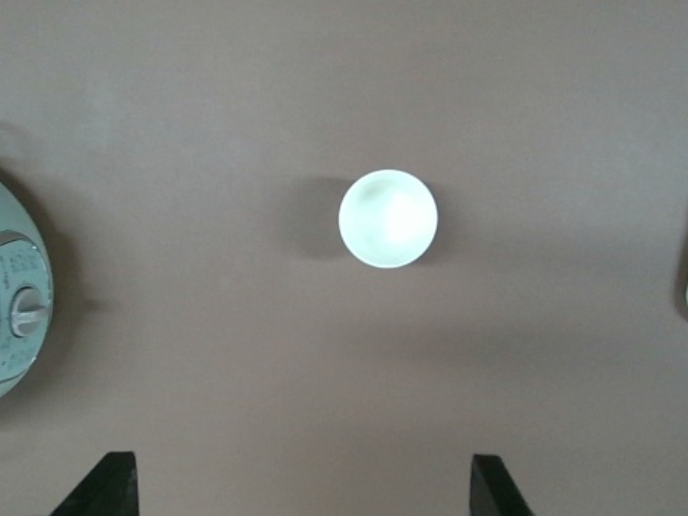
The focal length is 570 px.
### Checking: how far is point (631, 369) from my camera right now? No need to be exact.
55cm.

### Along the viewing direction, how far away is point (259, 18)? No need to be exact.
51cm.

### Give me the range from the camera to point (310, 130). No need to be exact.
52cm.

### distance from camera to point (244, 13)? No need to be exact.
51cm.

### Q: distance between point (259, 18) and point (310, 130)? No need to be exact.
11cm.

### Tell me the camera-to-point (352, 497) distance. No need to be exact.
56cm.

